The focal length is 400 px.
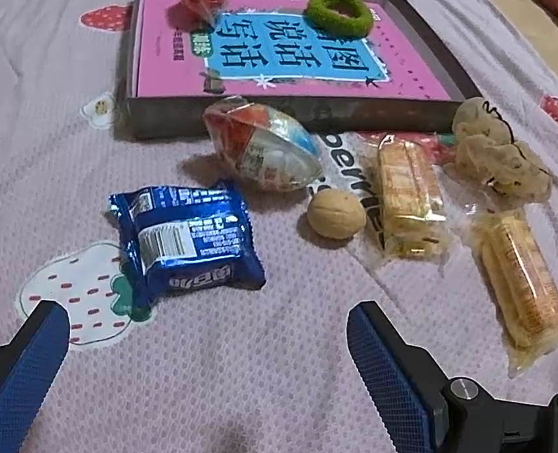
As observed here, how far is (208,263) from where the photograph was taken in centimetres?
19.9

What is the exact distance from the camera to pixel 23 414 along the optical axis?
7.4 cm

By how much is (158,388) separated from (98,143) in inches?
6.75

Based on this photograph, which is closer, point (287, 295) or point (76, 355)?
point (76, 355)

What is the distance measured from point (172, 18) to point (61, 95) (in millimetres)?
152

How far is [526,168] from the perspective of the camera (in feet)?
0.79

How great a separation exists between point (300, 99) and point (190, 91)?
8.9 centimetres

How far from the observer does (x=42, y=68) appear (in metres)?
0.28

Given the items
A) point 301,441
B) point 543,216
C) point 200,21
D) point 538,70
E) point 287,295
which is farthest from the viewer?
point 538,70

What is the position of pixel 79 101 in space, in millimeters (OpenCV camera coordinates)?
(-151, -95, 272)

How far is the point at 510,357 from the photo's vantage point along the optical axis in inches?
8.20

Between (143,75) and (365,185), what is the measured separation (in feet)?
0.64

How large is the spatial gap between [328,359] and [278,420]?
0.04 meters

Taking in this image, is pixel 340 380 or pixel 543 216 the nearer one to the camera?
pixel 340 380

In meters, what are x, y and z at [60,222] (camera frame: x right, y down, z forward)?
(-0.127, -0.001, 0.212)

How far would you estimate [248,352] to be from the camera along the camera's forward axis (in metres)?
0.20

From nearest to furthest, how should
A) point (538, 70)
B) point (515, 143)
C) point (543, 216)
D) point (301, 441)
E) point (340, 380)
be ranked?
point (301, 441) < point (340, 380) < point (515, 143) < point (543, 216) < point (538, 70)

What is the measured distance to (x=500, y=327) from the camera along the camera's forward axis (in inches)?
8.68

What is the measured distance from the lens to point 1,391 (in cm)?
6.6

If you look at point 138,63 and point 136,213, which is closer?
point 136,213

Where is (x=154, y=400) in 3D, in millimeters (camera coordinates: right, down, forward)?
(-55, 83, 172)

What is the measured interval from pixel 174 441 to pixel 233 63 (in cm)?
29.3

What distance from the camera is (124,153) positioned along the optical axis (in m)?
0.26
